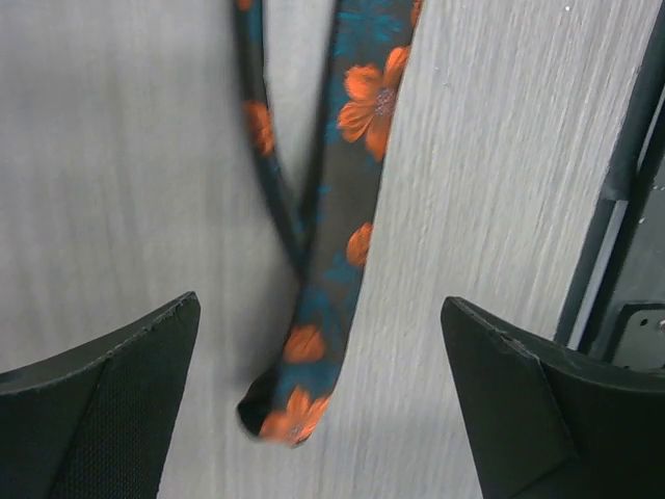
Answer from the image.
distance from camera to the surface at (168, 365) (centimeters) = 12.1
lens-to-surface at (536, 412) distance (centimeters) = 8.4
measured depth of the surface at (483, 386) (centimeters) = 11.2
